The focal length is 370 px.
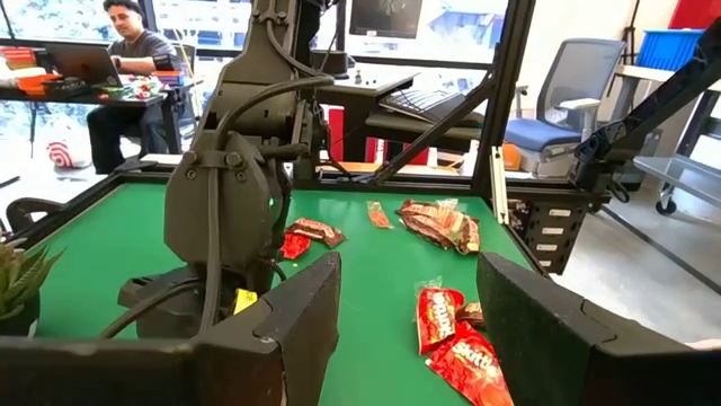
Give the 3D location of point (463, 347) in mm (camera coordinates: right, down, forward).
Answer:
(101, 143, 368)

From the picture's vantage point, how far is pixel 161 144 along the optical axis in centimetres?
210.3

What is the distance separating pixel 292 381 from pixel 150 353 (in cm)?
3.4

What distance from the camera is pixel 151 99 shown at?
1755 mm

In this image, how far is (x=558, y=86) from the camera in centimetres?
249.2

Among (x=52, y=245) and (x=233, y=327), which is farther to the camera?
(x=52, y=245)

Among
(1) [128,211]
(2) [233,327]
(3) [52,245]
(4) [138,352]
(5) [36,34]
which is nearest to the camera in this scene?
(4) [138,352]

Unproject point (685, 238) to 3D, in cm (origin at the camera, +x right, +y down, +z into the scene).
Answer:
(209.0, 20.7, 234.2)

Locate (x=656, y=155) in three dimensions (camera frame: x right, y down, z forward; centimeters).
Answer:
(214.0, -37.6, 263.9)

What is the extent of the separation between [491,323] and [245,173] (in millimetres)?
174

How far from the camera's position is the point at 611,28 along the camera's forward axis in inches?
115.00

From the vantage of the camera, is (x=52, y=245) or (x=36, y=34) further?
(x=36, y=34)

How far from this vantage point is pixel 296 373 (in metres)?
0.07

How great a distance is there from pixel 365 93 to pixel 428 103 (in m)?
0.21

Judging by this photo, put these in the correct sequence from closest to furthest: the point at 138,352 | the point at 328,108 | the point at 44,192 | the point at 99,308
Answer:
the point at 138,352 < the point at 99,308 < the point at 328,108 < the point at 44,192

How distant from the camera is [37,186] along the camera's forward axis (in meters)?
2.45

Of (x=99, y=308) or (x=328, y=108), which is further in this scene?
(x=328, y=108)

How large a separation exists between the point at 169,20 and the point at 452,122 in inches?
127.32

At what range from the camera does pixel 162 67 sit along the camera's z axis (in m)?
2.07

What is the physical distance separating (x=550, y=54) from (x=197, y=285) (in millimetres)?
3392

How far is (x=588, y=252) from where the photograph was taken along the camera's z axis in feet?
7.13

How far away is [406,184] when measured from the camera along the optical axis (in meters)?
0.74

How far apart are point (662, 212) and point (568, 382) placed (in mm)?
3348
